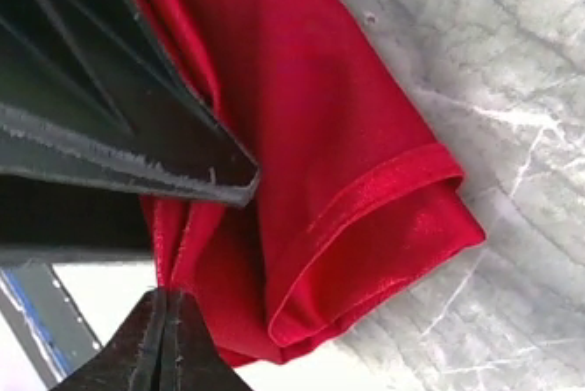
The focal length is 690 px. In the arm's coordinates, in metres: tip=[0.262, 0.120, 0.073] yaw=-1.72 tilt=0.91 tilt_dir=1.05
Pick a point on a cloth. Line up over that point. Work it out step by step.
Cloth: pixel (356, 214)
Spot straight below the gripper: (278, 251)
Error right in the image ≈ 0.019 m
Error up in the image ≈ 0.019 m
Image right, in the arm's axes = (cos(yaw), sin(yaw)) = (cos(-1.72), sin(-1.72)) = (-0.149, -0.989)
Image up, in the arm's axes = (-sin(yaw), cos(yaw)) = (0.989, -0.149)
Move = error right · image right + error up · image up = 0.019 · (-0.149, -0.989) + 0.019 · (0.989, -0.149) = (0.016, -0.022) m
New position = tip + move = (0.262, 0.120) + (0.016, -0.022) = (0.278, 0.098) m
Length of the move = √(0.016² + (-0.022)²) = 0.027 m
Lined up to begin with (within 0.02 m)? 0.027 ≥ 0.02, so no
